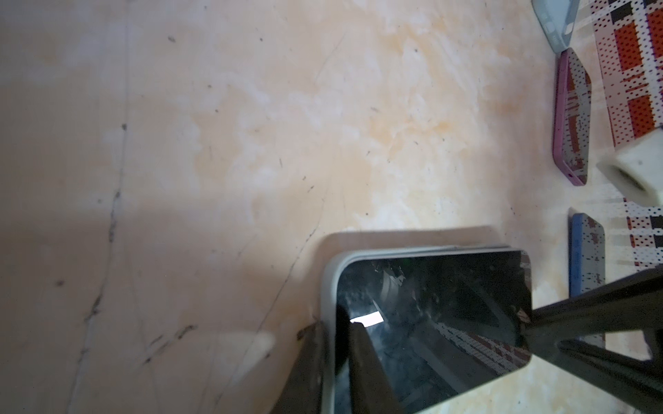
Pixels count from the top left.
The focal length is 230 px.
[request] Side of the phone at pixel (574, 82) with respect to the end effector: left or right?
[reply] Confirmed: right.
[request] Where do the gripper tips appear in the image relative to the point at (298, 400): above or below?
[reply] In the image, the gripper tips are above the point at (298, 400).
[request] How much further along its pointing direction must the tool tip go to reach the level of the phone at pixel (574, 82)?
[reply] Roughly 0.241 metres.
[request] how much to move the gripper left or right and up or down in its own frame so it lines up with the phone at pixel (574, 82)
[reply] It's 0.283 metres to the right and 0.085 metres up.
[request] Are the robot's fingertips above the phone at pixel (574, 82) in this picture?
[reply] No.
